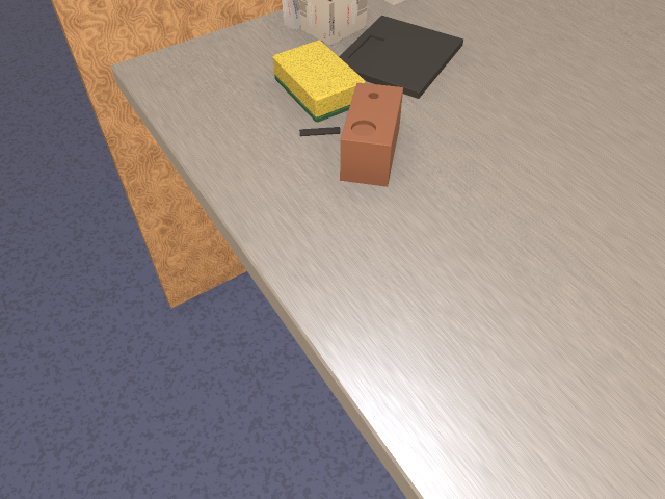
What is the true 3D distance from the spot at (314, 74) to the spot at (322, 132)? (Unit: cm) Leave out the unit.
7.0
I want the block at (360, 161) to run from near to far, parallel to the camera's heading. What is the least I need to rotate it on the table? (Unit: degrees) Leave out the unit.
12
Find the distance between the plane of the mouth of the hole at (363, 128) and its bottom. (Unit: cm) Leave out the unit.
0.4
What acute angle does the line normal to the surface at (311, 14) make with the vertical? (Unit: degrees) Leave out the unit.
90
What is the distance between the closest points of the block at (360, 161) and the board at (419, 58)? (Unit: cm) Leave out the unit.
5.6
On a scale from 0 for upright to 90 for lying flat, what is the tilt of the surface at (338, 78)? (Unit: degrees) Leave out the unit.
90
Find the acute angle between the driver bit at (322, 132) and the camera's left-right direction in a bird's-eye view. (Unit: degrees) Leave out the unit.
5
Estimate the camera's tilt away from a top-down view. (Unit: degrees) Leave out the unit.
40
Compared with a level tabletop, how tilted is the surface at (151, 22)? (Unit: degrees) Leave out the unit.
90
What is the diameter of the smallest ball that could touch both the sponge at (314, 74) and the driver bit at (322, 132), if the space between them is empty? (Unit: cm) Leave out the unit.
1.5
